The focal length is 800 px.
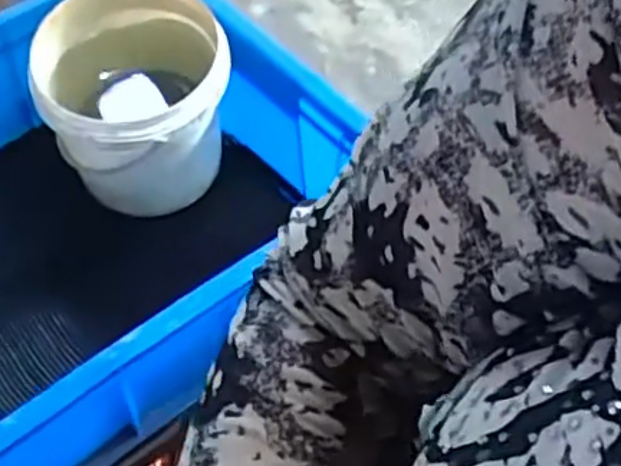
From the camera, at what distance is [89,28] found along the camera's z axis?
68.2 cm

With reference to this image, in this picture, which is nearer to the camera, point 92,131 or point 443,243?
point 443,243

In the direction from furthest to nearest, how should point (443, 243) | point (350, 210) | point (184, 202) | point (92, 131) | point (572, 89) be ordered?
point (184, 202), point (92, 131), point (350, 210), point (443, 243), point (572, 89)

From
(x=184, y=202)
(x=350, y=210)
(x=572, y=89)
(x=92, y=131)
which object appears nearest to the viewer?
(x=572, y=89)

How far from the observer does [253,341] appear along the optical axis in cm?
29.6

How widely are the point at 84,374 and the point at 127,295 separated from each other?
8.30 inches

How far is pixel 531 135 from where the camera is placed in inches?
8.09

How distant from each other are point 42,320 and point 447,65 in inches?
19.93

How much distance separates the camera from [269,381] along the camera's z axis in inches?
11.31

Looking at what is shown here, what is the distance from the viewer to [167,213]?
0.73 meters

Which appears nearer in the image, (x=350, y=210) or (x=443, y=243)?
(x=443, y=243)

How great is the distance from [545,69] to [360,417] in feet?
0.47

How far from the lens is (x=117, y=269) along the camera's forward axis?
703 millimetres

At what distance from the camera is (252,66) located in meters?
0.69

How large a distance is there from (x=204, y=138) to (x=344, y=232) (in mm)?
427

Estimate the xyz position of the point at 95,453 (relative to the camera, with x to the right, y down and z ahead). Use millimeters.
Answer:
(-161, 166, 587)

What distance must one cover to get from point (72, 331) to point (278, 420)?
423 millimetres

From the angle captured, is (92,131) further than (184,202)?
No

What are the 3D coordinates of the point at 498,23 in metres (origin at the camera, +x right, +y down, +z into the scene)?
(0.048, -0.055, 0.219)

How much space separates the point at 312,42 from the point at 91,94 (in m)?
1.18

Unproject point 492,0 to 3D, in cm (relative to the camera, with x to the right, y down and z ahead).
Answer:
(4.9, -6.4, 23.0)

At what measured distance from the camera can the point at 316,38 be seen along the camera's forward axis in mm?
1880

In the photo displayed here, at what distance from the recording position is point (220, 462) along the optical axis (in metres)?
0.28
